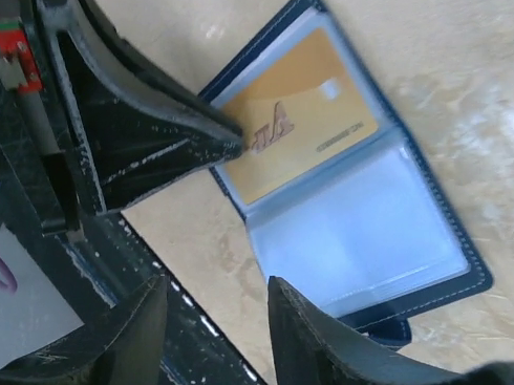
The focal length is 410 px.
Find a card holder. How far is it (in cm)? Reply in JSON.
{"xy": [335, 192], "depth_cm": 20.6}
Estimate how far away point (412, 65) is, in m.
0.18
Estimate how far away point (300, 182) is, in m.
0.21
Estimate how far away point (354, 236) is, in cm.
20.8
